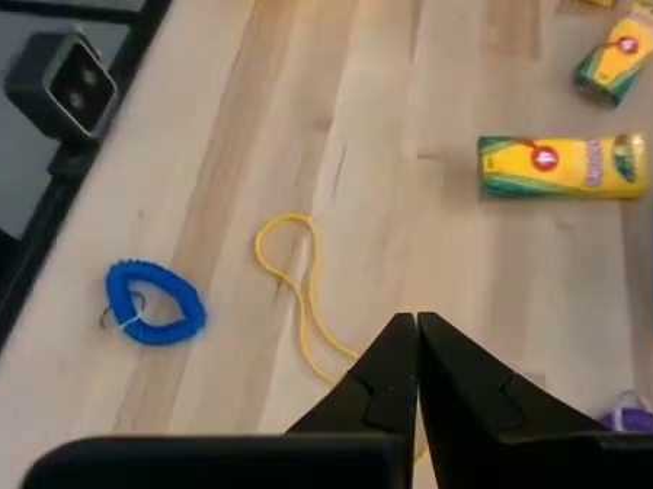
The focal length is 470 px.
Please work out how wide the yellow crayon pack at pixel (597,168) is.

3.1 cm

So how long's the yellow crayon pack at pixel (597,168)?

9.6 cm

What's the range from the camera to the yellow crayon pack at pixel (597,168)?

26.4 cm

